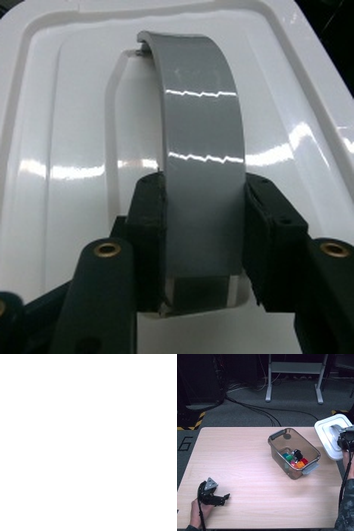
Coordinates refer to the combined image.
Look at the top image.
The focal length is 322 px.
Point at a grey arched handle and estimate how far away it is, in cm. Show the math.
Position in the image: (201, 133)
Edges: (164, 173), (243, 164)
Size in pixels = √((243 - 164)² + (173 - 164)²) = 80 px
True size ≈ 2.3 cm
Distance from the camera = focal length × true size / size in pixels = 322 × 2.3 / 80 = 9.3 cm
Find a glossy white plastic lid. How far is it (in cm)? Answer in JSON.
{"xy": [44, 168], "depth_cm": 16.8}
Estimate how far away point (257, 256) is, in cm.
8.0
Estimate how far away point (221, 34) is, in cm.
21.9
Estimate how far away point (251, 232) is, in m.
0.085
